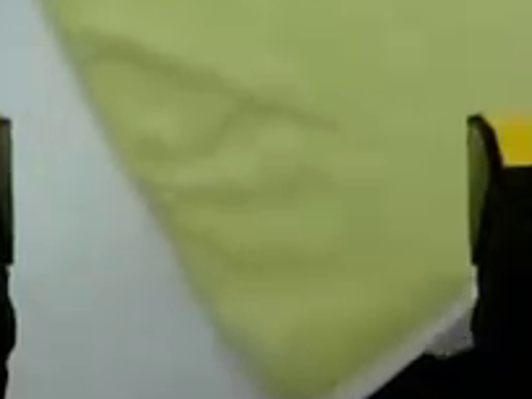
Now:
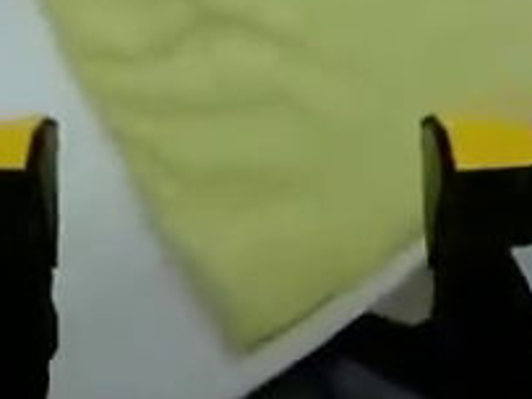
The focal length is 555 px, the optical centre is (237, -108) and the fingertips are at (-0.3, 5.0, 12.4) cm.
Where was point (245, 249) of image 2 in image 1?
[290, 321]
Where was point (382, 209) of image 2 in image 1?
[420, 271]
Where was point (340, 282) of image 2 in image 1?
[383, 341]
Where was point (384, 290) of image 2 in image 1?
[431, 337]
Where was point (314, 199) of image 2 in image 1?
[354, 271]
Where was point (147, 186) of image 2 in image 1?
[199, 272]
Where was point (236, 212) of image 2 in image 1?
[282, 289]
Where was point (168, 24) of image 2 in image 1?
[210, 117]
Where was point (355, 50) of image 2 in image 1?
[390, 126]
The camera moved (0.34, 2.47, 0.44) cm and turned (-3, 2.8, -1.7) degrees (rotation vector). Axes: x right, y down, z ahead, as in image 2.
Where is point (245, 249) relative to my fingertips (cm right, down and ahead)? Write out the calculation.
Same point in image 1: (290, 321)
Lens distortion: too large to triangulate
Depth by eye ≈ 14.3 cm
Right of the camera ≈ 0.2 cm
Down from the camera ≈ 10.8 cm
Offset = (right, down, depth) - fingertips = (0.2, 10.8, 14.3) - (-0.3, 5.0, 12.4) = (0.5, 5.8, 1.9) cm
If I closed now, would that point be between the fingertips? no
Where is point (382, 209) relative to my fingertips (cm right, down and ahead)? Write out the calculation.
Same point in image 1: (420, 271)
Lens distortion: too large to triangulate
Depth by eye ≈ 16.2 cm
Right of the camera ≈ 4.9 cm
Down from the camera ≈ 10.8 cm
Offset = (right, down, depth) - fingertips = (4.9, 10.8, 16.2) - (-0.3, 5.0, 12.4) = (5.2, 5.8, 3.8) cm
If I closed now, would that point be between the fingertips? no
